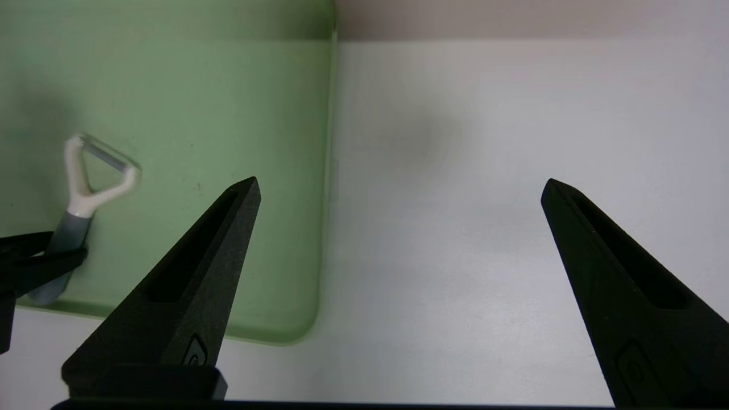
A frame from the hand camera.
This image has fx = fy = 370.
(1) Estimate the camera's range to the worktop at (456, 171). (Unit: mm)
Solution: 260mm
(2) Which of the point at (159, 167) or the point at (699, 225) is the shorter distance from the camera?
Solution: the point at (699, 225)
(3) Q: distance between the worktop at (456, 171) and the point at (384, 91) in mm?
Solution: 77mm
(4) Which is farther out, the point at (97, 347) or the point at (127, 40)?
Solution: the point at (127, 40)
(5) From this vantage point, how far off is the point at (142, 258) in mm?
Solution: 304mm
